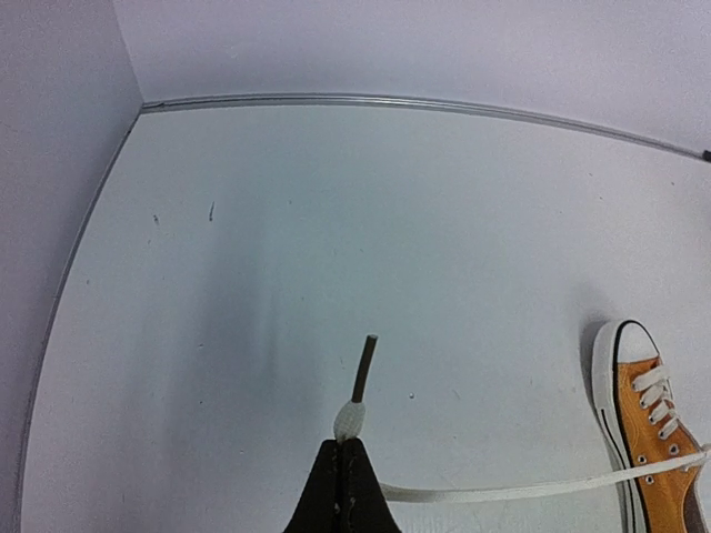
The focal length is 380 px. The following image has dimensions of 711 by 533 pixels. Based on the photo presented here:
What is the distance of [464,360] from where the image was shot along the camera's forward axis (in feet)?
0.984

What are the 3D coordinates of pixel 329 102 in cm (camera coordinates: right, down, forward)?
(-2.3, -21.9, 49.7)

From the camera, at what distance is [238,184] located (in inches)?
15.51

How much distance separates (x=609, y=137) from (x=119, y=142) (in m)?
0.759

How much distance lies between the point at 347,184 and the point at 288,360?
19.7 centimetres

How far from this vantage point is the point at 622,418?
0.240 metres

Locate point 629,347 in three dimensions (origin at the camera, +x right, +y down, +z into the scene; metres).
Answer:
(0.249, 0.077, 0.262)

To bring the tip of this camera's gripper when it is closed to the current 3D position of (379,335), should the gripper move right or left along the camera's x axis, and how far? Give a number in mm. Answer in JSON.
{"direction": "right", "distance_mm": 27}

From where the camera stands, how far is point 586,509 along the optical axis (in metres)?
0.226

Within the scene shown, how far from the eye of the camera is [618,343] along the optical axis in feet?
0.877

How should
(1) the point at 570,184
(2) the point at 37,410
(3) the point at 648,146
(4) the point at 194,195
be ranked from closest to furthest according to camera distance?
(2) the point at 37,410
(4) the point at 194,195
(1) the point at 570,184
(3) the point at 648,146

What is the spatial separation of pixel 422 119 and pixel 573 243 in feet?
0.813

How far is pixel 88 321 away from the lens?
29.9cm

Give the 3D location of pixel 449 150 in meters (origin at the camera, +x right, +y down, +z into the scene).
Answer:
(0.127, -0.134, 0.439)

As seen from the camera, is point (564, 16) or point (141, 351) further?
point (564, 16)

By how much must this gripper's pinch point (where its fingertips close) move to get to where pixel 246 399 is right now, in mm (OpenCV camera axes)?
(-78, 57, 182)

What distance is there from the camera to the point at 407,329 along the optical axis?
0.314 m

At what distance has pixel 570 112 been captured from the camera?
530 mm

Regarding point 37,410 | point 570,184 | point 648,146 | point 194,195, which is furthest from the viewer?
point 648,146

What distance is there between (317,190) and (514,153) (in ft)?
0.865

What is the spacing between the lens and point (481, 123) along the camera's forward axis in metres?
0.476

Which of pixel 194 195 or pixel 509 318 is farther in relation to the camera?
pixel 194 195

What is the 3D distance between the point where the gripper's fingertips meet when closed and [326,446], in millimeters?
11

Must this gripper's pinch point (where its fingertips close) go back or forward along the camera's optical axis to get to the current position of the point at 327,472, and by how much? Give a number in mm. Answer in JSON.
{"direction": "back", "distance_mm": 19}

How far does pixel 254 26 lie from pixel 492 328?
46.0 centimetres

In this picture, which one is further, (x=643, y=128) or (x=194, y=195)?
(x=643, y=128)

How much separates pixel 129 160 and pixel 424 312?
394 mm
